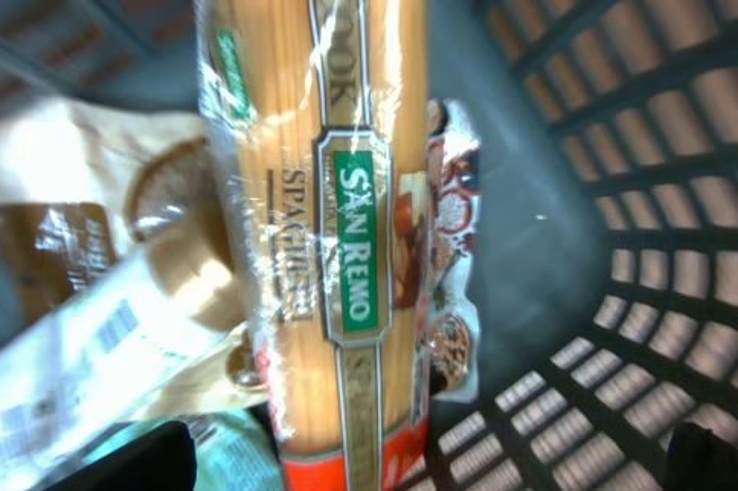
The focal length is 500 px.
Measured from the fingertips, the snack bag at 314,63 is 9.9 centimeters away.
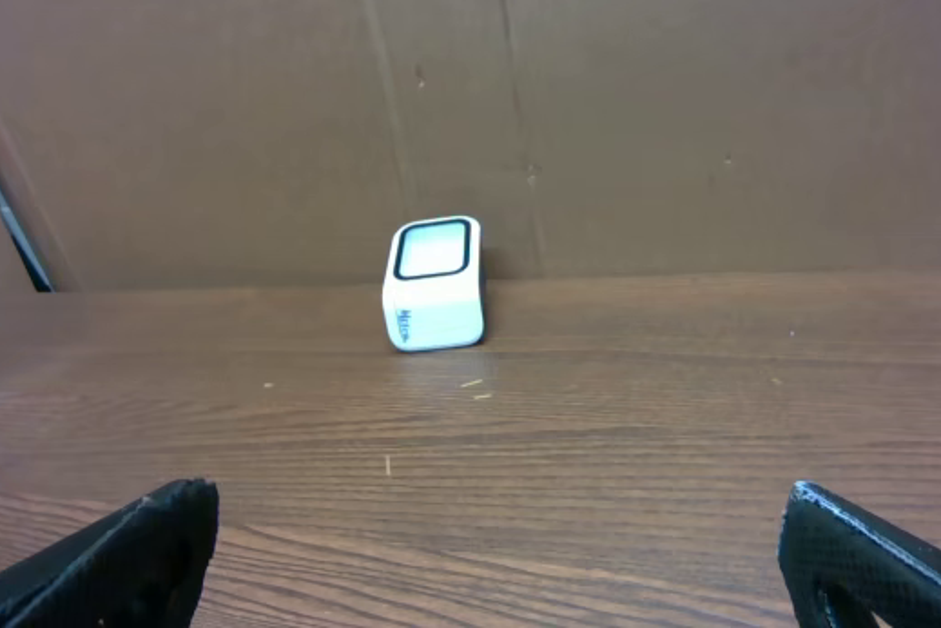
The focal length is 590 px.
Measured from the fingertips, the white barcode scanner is 43.9 centimeters away.
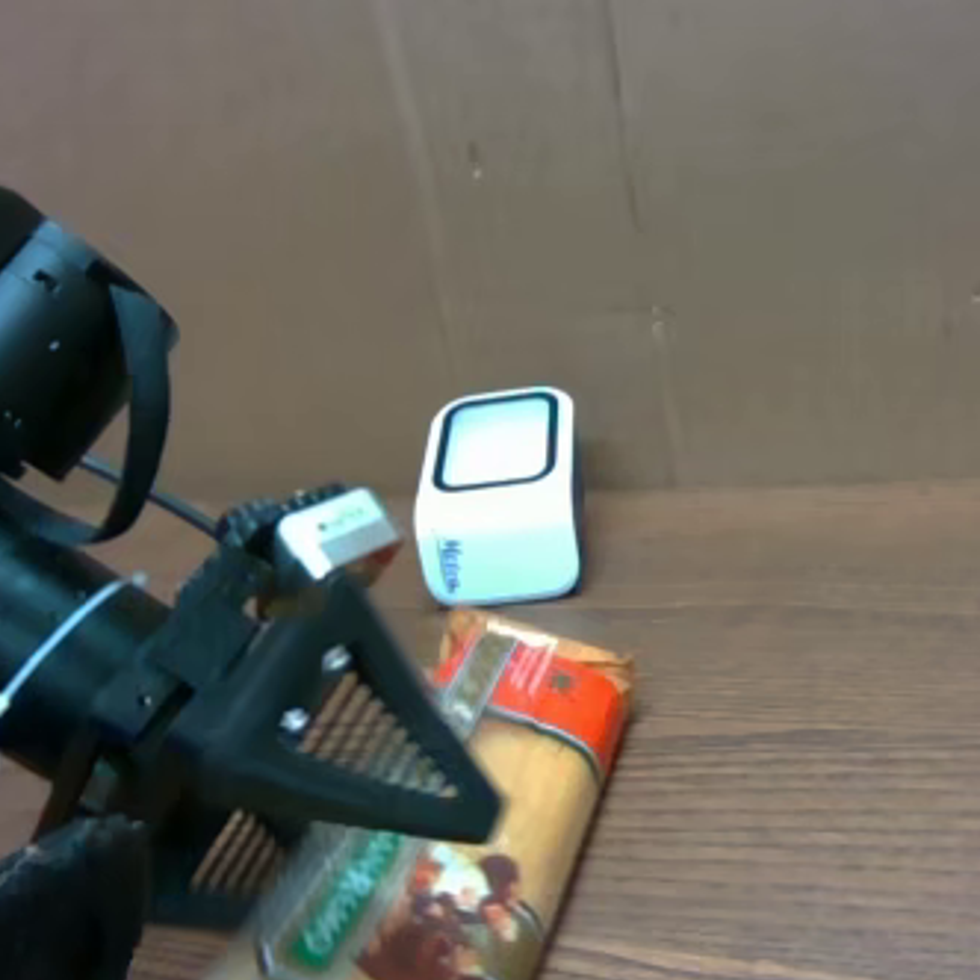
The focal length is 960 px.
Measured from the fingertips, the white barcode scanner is 44.2 centimeters away.
